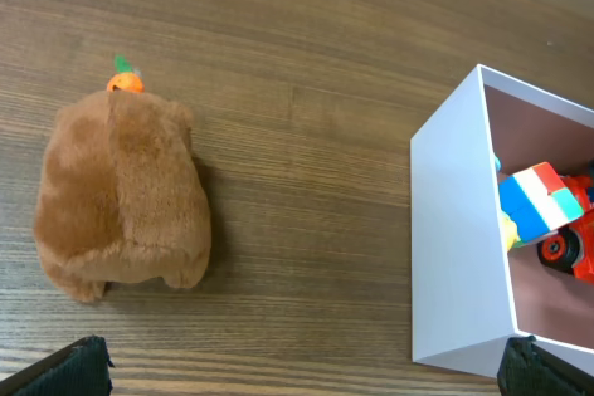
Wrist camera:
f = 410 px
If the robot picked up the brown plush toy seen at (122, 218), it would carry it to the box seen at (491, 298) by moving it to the right in the frame.
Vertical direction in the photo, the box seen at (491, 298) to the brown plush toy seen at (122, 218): up.
